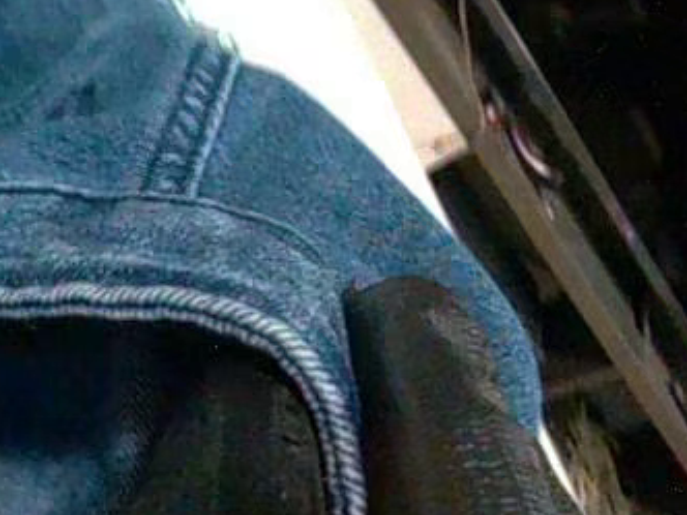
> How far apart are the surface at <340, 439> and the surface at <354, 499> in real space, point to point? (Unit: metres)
0.005
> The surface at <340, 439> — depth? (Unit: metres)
0.069
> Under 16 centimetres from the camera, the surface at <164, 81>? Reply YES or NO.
YES
